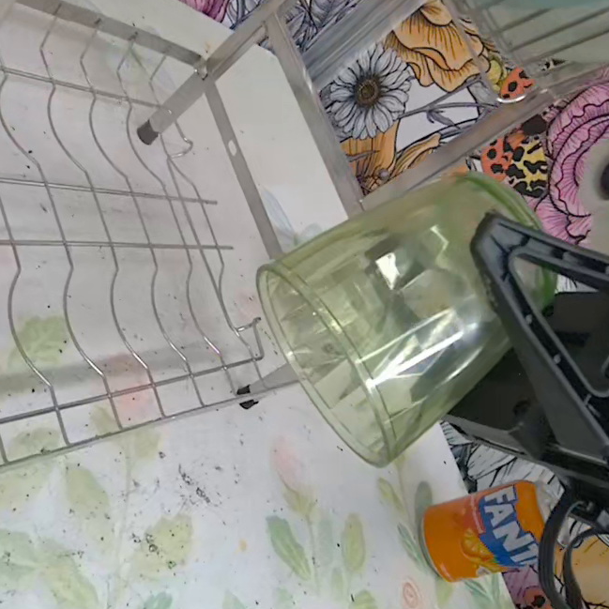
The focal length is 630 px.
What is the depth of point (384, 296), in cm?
22.7
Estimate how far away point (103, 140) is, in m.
0.504
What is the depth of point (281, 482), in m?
0.484
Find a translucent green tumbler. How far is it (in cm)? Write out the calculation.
Location: (368, 329)
Opposite edges: (360, 213), (473, 386)
Size in pixels = √((473 − 360)² + (386 − 213)²) = 207 px
Actual size ≈ 7.6 cm
Depth = focal length × actual size ÷ size in pixels = 630 × 7.6 ÷ 207 = 23.1 cm
